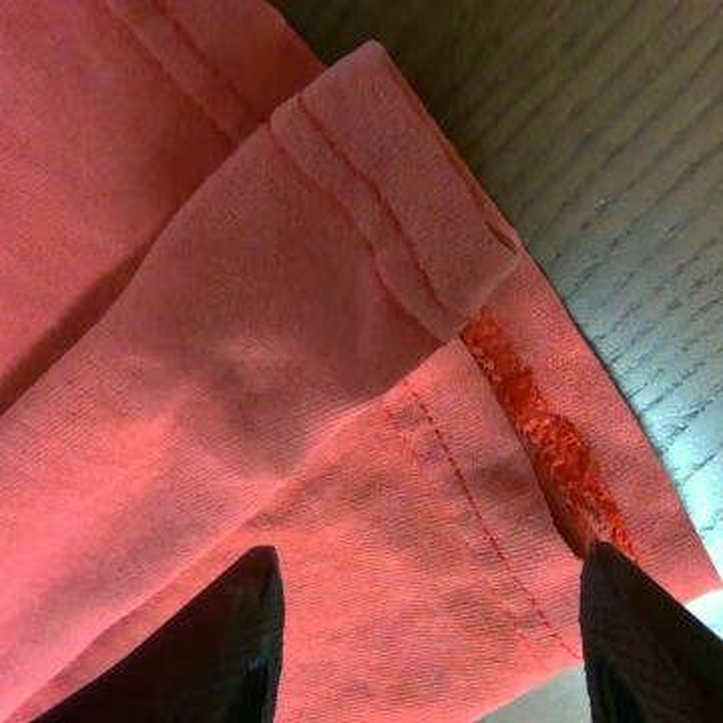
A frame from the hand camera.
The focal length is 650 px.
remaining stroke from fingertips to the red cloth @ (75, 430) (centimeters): 3
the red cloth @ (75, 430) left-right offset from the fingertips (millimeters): left: 63
